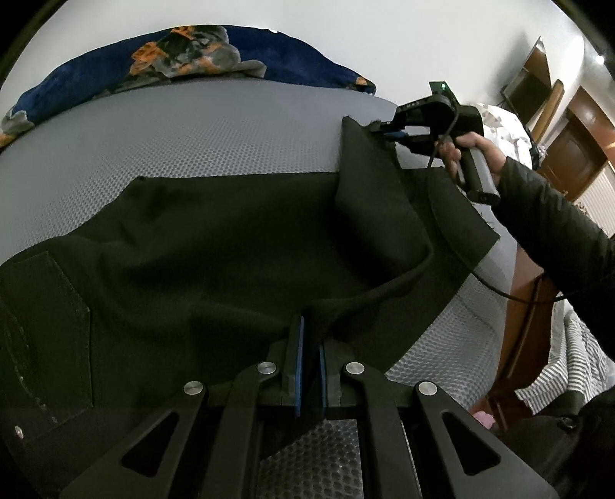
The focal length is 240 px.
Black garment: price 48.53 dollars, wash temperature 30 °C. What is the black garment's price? The black garment's price is 48.53 dollars.
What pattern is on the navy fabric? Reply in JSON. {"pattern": "floral"}
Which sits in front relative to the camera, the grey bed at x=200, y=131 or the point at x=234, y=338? the point at x=234, y=338
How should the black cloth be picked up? Pinch it gently by an edge or corner and lift slowly so it doesn't bunch up.
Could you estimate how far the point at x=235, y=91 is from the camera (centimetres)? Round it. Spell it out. thirty-four centimetres
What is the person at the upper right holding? It is a black hand-held device with a cable attached.
